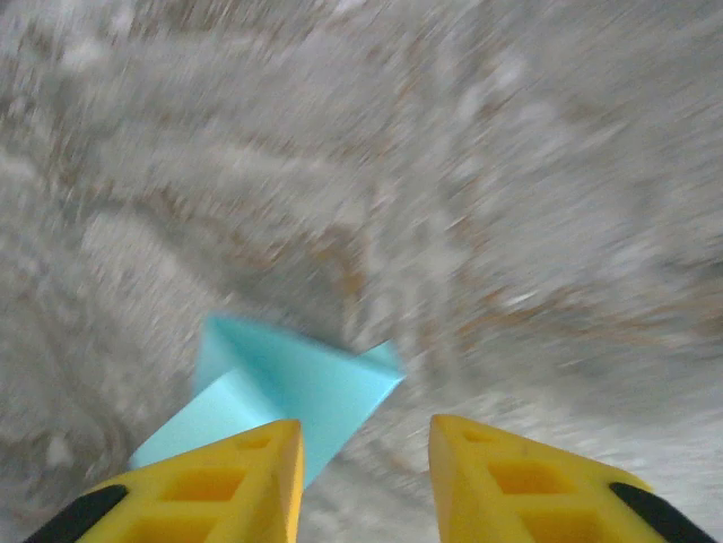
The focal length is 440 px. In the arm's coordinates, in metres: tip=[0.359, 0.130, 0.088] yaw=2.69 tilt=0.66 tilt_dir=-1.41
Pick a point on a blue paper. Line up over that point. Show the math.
Blue paper: at (262, 373)
Spot straight below the gripper: (449, 385)
Gap right in the image ≈ -0.079 m
Gap up in the image ≈ 0.001 m
Image right, in the arm's axes = (cos(yaw), sin(yaw)) = (cos(2.69), sin(2.69)) = (-0.900, 0.436)
Image up, in the arm's axes = (-sin(yaw), cos(yaw)) = (-0.436, -0.900)
Move = gap right × image right + gap up × image up = -0.079 × (-0.900, 0.436) + 0.001 × (-0.436, -0.900) = (0.071, -0.035) m
Target = tip + move = (0.359, 0.130) + (0.071, -0.035) = (0.430, 0.095) m
Length of the move = √(0.071² + (-0.035)²) = 0.079 m
Already lined up (within 0.02 m)? 0.079 ≥ 0.02, so no
